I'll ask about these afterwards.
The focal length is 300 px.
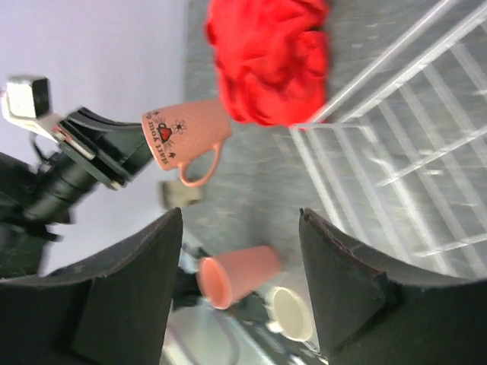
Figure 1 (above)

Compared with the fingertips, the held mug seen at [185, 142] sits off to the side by 58 mm left.
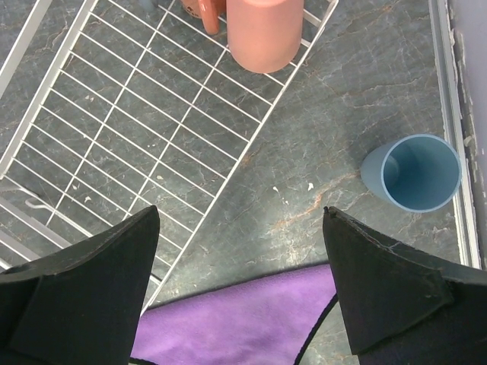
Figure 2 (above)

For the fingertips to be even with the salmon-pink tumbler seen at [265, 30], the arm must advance 185 mm.
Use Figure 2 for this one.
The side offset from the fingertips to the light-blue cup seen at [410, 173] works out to 213 mm right.
